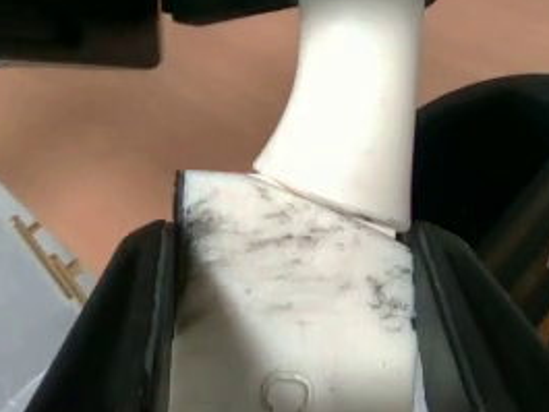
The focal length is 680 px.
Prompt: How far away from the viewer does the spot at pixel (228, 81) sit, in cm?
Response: approximately 70.6 cm

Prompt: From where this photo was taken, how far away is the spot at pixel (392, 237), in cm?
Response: approximately 12.1 cm

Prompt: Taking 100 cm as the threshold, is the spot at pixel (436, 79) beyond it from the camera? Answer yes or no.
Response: no

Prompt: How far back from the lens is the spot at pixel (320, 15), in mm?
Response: approximately 127 mm

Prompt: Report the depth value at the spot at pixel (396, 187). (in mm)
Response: approximately 123 mm

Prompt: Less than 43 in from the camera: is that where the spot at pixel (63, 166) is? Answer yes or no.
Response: yes

